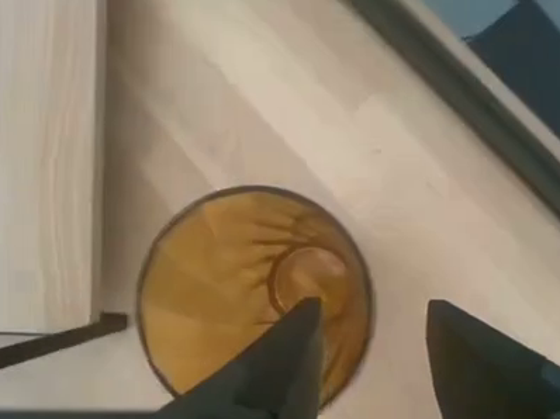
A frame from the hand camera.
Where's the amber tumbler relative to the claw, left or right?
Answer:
left
